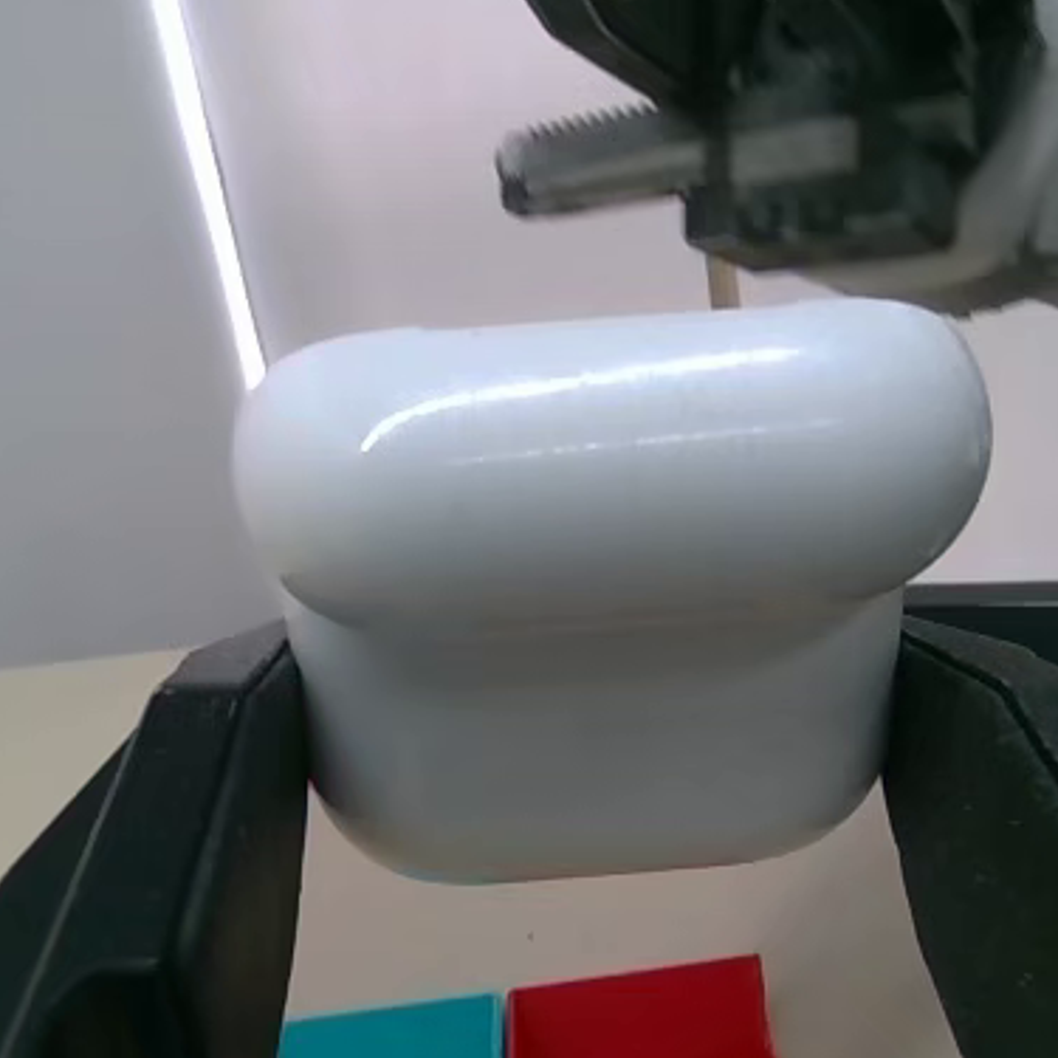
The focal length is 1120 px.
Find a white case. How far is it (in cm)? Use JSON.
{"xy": [591, 565], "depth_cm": 7.4}
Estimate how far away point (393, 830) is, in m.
0.092
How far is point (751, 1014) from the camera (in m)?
0.306
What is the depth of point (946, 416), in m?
0.073
